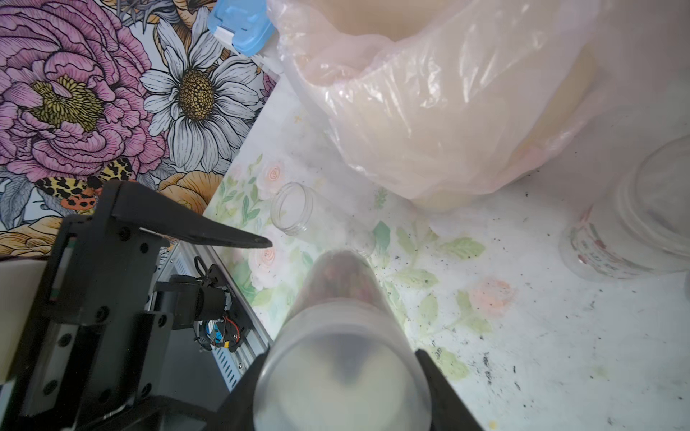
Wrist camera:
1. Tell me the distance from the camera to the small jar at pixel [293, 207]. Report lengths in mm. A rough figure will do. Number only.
254
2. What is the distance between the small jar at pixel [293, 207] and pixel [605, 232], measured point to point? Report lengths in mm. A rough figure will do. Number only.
252
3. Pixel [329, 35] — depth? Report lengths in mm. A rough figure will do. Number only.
164
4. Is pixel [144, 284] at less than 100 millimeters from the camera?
No
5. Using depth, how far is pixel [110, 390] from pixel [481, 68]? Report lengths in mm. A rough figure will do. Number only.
233
